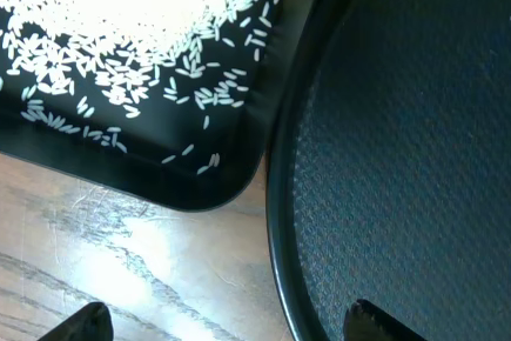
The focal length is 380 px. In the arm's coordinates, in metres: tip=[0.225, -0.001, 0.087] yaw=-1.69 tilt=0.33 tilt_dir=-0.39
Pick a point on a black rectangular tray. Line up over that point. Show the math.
Black rectangular tray: at (193, 195)
Spot straight below the gripper: (208, 224)
Gap right in the image ≈ -0.007 m
Gap up in the image ≈ 0.018 m
Image right, in the arm's axes = (cos(yaw), sin(yaw)) = (cos(-1.69), sin(-1.69)) = (-0.119, -0.993)
Image up, in the arm's axes = (-sin(yaw), cos(yaw)) = (0.993, -0.119)
Move = gap right × image right + gap up × image up = -0.007 × (-0.119, -0.993) + 0.018 × (0.993, -0.119) = (0.019, 0.005) m
Goal = tip + move = (0.225, -0.001) + (0.019, 0.005) = (0.244, 0.004) m
Distance to move = √(0.019² + 0.005²) = 0.01965 m
Lined up already (within 0.02 m)? 0.01965 < 0.02, so yes
